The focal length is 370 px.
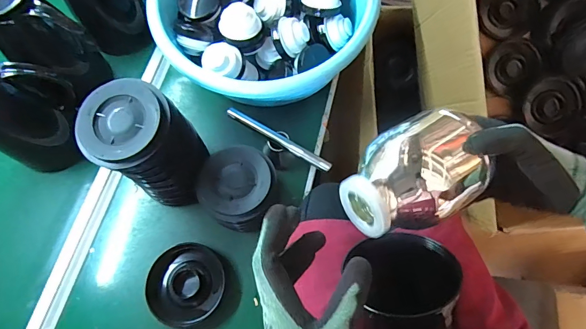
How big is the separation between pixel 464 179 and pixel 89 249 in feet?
1.93

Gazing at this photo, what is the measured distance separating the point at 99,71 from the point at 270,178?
0.41 meters

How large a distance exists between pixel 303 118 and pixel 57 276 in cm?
50.4

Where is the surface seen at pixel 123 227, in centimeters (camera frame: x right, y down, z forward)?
(-28.9, 10.8, 62.8)

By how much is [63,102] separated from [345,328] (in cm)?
56.3

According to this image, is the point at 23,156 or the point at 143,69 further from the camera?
the point at 143,69

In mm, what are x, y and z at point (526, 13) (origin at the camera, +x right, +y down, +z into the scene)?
(510, -329, 800)

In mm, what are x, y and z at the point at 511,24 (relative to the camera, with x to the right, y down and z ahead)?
(483, -309, 812)

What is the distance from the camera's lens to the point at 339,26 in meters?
0.67

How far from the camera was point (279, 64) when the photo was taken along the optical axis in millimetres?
680

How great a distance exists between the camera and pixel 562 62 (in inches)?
29.71

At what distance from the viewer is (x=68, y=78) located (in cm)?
57.5

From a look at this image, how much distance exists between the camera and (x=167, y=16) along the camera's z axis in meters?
0.62

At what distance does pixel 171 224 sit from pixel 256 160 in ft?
0.66

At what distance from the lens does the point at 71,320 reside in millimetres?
577

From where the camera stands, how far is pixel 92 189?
2.187 feet

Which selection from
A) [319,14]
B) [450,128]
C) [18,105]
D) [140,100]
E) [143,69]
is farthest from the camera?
[143,69]

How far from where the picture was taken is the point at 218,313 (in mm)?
572

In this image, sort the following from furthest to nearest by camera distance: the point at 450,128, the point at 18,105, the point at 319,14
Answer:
the point at 319,14 > the point at 18,105 > the point at 450,128

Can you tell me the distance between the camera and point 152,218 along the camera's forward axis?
0.63m

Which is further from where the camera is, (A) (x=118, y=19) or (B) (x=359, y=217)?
(A) (x=118, y=19)

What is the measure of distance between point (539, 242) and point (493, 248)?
79mm

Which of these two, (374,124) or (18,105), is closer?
(18,105)
